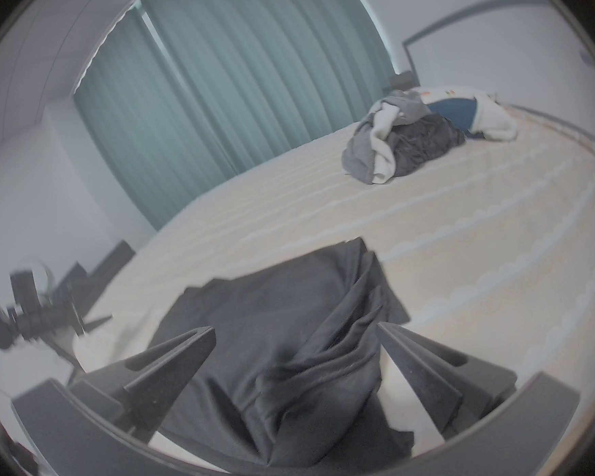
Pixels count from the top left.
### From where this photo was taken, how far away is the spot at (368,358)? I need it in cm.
11

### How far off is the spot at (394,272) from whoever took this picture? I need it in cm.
16

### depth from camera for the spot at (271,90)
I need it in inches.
47

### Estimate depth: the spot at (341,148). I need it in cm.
62

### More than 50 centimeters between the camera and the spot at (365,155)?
No

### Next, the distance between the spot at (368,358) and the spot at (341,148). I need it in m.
0.68

